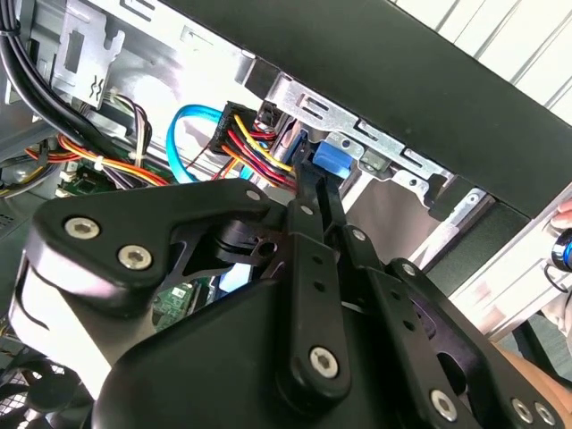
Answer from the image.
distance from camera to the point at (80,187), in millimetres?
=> Approx. 300 millimetres
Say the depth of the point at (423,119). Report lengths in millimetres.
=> Approx. 128 millimetres
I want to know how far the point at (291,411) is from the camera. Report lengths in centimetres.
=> Approx. 6.1 centimetres
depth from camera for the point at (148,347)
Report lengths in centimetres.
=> Approx. 6.0 centimetres
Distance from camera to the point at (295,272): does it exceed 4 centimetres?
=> Yes
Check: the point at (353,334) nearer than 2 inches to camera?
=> No
